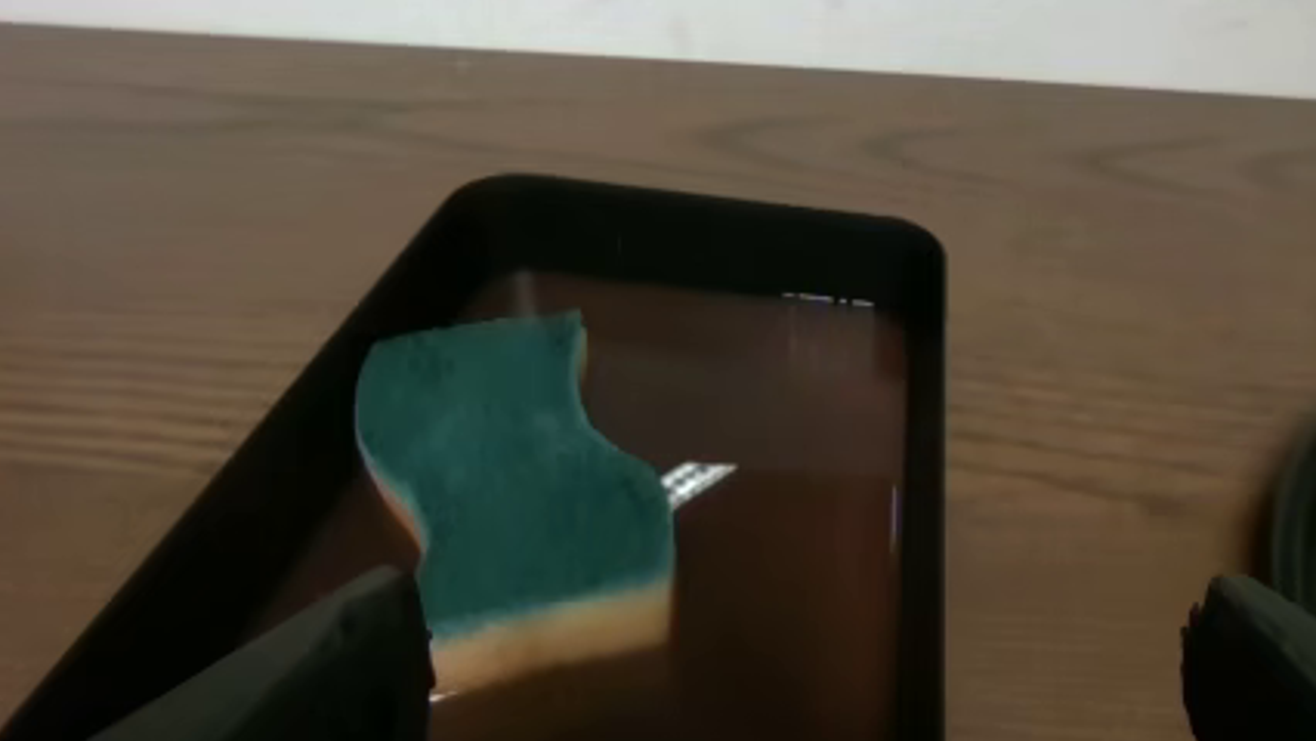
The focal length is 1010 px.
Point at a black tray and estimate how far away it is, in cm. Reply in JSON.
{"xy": [526, 223], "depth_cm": 39.3}
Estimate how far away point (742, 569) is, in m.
0.290
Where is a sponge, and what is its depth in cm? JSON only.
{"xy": [532, 510], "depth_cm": 26.6}
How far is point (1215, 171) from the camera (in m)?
0.529
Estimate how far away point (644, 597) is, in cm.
25.1
